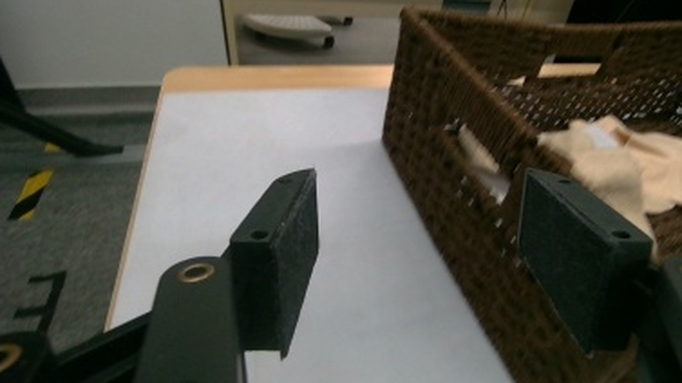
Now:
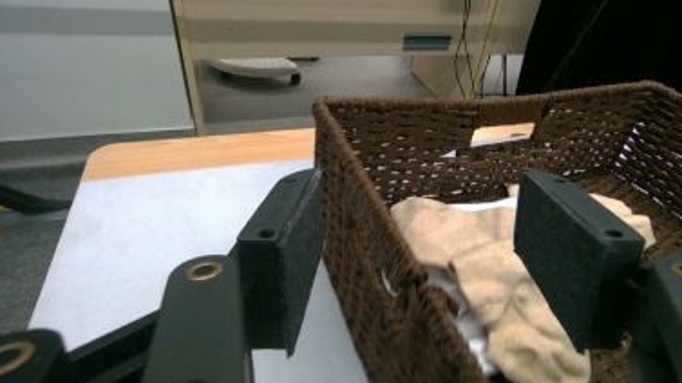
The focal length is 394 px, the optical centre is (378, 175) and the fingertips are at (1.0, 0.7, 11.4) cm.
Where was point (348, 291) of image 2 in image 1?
[430, 190]
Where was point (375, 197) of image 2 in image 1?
[479, 81]
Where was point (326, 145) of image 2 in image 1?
[415, 49]
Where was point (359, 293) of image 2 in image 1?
[446, 186]
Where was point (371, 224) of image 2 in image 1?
[475, 105]
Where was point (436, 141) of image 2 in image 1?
[508, 66]
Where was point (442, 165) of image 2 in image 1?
[510, 91]
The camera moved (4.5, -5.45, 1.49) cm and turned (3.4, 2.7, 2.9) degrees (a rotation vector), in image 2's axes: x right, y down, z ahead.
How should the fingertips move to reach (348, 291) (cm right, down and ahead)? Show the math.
Same point in image 1: (430, 190)
Lens distortion: small
Corrected for the turn = (430, 190) rotated by (-3.4, -2.7, -2.9) degrees = (413, 211)
Disparity in y = 211 - 291 = -80 px
Pixels from centre = 211 - 175 = 36 px
Depth = (focal length * move down - pixels from centre * move ahead) / disparity = (394 * (-5.45) - 36 * 1.49) / (-80) = (-2147.3 - 53.64) / (-80) = -2200.94 / (-80) = 27.5 cm
Right of the camera = (x - centre x) * depth / focal length = (348 - 378) * 27.5 / 394 = -2.1 cm
Down from the camera = (y - centre y) * depth / focal length = (291 - 175) * 27.5 / 394 = 8.1 cm
Offset = (right, down, depth) - fingertips = (-2.1, 8.1, 27.5) - (1.0, 0.7, 11.4) = (-3.1, 7.4, 16.1) cm
Between the fingers? no
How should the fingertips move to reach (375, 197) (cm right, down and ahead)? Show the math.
Same point in image 1: (479, 81)
Lens distortion: small
Corrected for the turn = (479, 81) rotated by (-3.4, -2.7, -2.9) degrees = (454, 102)
Disparity in y = 102 - 197 = -95 px
Pixels from centre = 102 - 175 = -73 px
Depth = (focal length * move down - pixels from centre * move ahead) / disparity = (394 * (-5.45) - (-73) * 1.49) / (-95) = (-2147.3 - (-108.77)) / (-95) = -2038.53 / (-95) = 21.5 cm
Right of the camera = (x - centre x) * depth / focal length = (375 - 378) * 21.5 / 394 = -0.2 cm
Down from the camera = (y - centre y) * depth / focal length = (197 - 175) * 21.5 / 394 = 1.2 cm
Offset = (right, down, depth) - fingertips = (-0.2, 1.2, 21.5) - (1.0, 0.7, 11.4) = (-1.2, 0.5, 10.1) cm
Between the fingers? no
